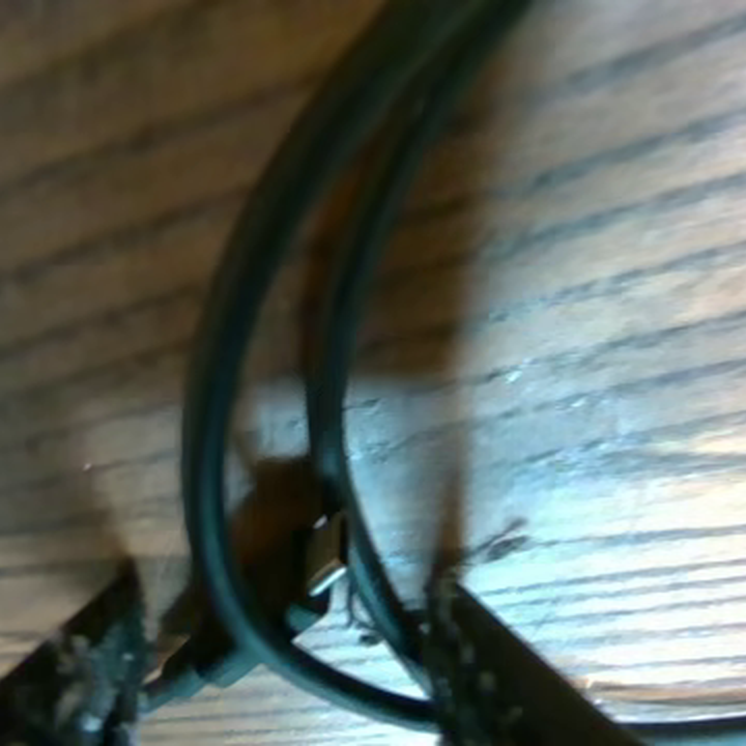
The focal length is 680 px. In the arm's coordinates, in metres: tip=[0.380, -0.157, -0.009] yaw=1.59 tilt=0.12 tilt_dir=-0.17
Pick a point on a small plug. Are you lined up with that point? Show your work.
Small plug: pixel (322, 560)
Spot straight below the gripper: (286, 612)
Offset right in the picture ≈ 0.004 m
Offset up in the picture ≈ 0.015 m
Picture right, in the arm's axes = (cos(yaw), sin(yaw)) = (cos(1.59), sin(1.59)) = (-0.019, 1.000)
Picture up, in the arm's axes = (-sin(yaw), cos(yaw)) = (-1.000, -0.019)
Move = offset right · picture right + offset up · picture up = 0.004 · (-0.019, 1.000) + 0.015 · (-1.000, -0.019) = (-0.015, 0.004) m
New position = tip + move = (0.380, -0.157) + (-0.015, 0.004) = (0.365, -0.153) m
Length of the move = √((-0.015)² + 0.004²) = 0.016 m
Lined up (within 0.02 m)? 0.016 < 0.02, so yes
